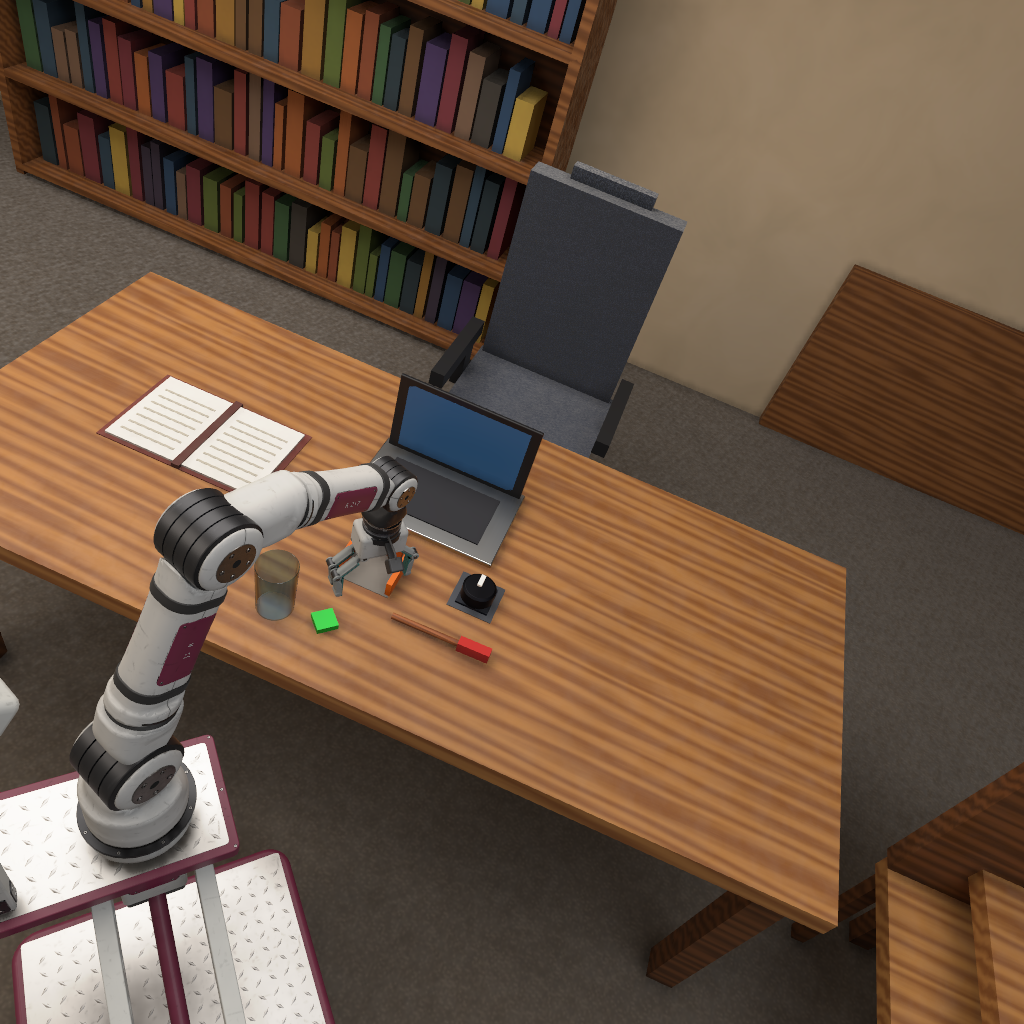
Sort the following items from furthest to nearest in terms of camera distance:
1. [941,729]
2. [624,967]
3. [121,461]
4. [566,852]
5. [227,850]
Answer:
[941,729] > [566,852] > [624,967] > [121,461] > [227,850]

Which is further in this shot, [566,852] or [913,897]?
[566,852]

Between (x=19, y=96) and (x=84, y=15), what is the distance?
0.567 meters

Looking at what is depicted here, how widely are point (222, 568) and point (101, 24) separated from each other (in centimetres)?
339.2

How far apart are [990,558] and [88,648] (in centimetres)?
362.7

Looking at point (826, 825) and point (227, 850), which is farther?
point (826, 825)

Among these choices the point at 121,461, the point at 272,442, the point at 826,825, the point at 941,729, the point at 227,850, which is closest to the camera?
the point at 227,850

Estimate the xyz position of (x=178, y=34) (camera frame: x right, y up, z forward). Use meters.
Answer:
(-1.289, 1.846, 3.053)

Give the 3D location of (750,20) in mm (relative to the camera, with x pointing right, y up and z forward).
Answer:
(866, 1786, 2870)

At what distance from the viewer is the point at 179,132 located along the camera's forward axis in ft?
11.153

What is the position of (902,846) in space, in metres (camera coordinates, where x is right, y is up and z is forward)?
(0.905, -0.776, 1.832)

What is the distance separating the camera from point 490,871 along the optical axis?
209.5cm

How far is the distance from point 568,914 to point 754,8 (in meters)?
3.057

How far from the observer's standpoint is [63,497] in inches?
65.10

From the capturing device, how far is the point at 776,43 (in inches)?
113.75

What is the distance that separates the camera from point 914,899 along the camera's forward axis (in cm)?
181.6

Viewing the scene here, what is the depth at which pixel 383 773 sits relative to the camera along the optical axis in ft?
7.227

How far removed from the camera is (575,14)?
2664 mm

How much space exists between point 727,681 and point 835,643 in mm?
352

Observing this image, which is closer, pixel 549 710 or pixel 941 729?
pixel 549 710

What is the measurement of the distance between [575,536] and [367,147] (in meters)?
2.159

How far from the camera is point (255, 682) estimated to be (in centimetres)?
229.1

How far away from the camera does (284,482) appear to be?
100.0 cm
